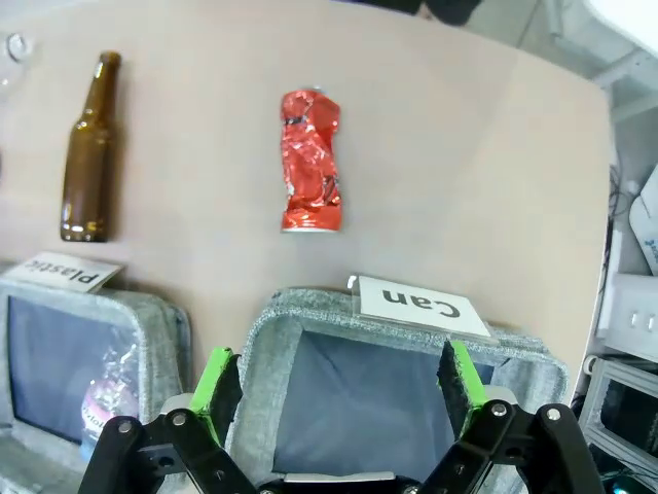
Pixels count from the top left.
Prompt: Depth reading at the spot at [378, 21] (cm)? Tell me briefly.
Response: About 34.4 centimetres.

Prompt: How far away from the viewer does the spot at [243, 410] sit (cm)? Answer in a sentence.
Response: I'd say 32.8 centimetres.

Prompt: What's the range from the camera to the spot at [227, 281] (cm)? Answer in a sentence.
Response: I'd say 34.4 centimetres.

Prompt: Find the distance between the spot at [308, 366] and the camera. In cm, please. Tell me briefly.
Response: Roughly 34.1 centimetres from the viewpoint.

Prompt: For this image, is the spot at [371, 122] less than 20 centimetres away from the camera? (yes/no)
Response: no

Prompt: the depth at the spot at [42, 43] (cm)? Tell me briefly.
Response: About 32.2 centimetres from the camera.

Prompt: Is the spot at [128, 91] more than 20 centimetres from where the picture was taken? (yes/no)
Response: yes

